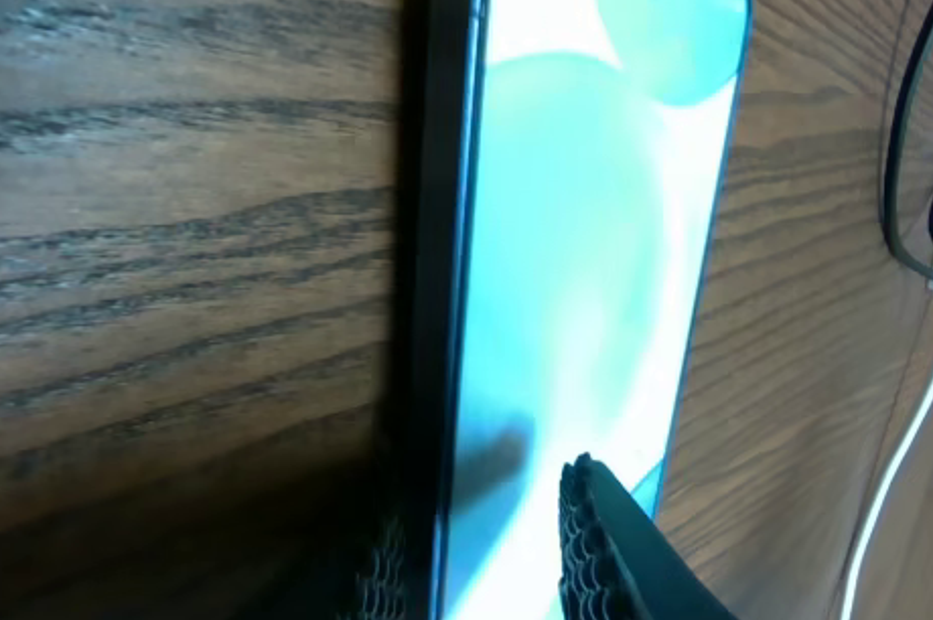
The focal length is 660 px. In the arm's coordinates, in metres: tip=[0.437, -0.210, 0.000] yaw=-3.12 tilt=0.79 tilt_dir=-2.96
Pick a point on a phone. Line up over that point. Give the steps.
Phone: at (587, 29)
Where the gripper would land: (463, 497)
Gap right in the image ≈ 0.019 m
Gap up in the image ≈ 0.065 m
Image right, in the arm's axes = (cos(yaw), sin(yaw)) = (cos(-3.12), sin(-3.12)) = (-1.000, -0.022)
Image up, in the arm's axes = (-sin(yaw), cos(yaw)) = (0.022, -1.000)
Move = gap right · image right + gap up · image up = 0.019 · (-1.000, -0.022) + 0.065 · (0.022, -1.000) = (-0.018, -0.065) m
New position = tip + move = (0.437, -0.210) + (-0.018, -0.065) = (0.419, -0.275) m
Distance to move = √((-0.018)² + (-0.065)²) = 0.067 m
Lined up already (within 0.02 m)? 0.067 ≥ 0.02, so no
